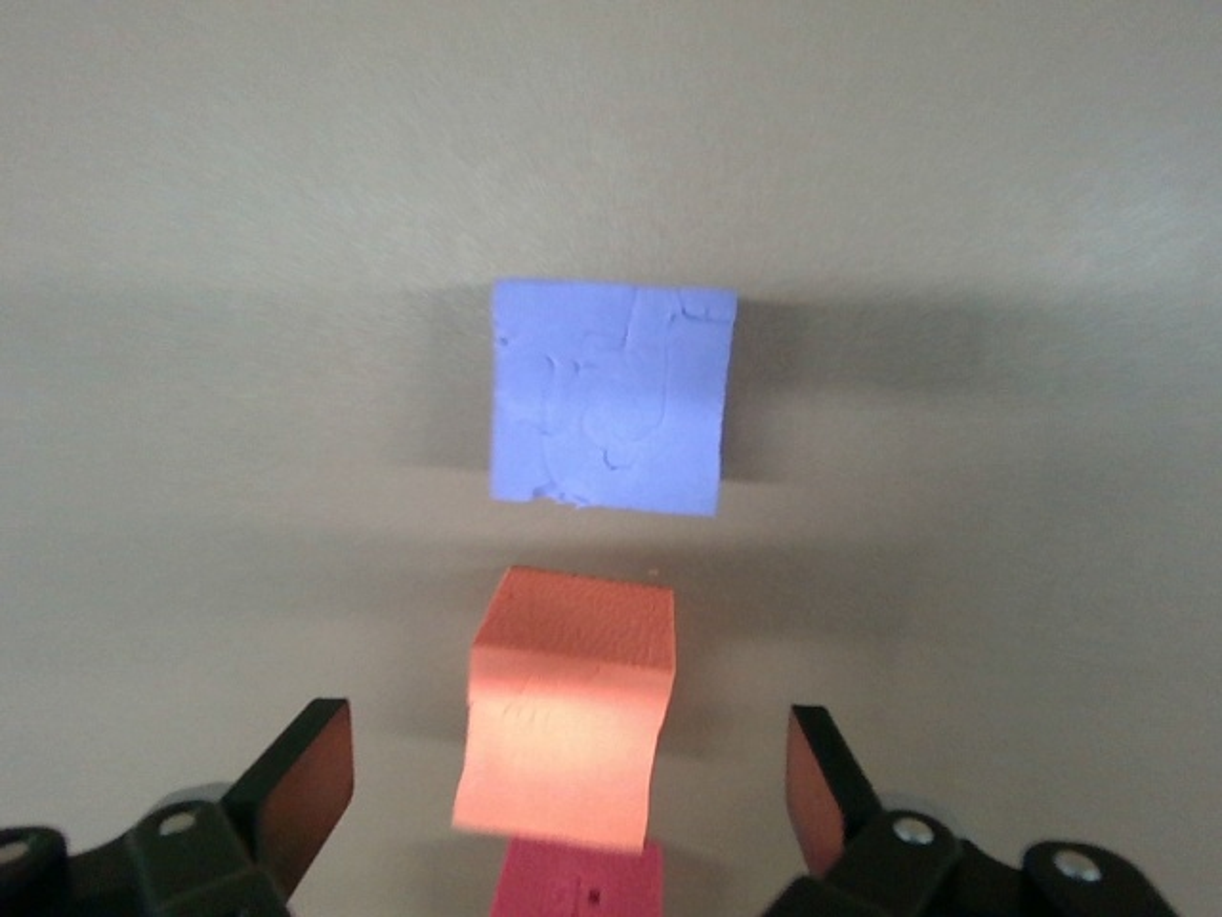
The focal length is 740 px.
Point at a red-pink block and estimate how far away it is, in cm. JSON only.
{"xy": [575, 883], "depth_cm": 27.0}
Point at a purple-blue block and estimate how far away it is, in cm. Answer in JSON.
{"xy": [611, 396], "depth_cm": 19.3}
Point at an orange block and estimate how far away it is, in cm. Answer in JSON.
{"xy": [573, 711], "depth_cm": 21.7}
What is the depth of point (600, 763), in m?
0.220
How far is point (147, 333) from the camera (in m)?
0.253
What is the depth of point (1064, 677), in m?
0.267
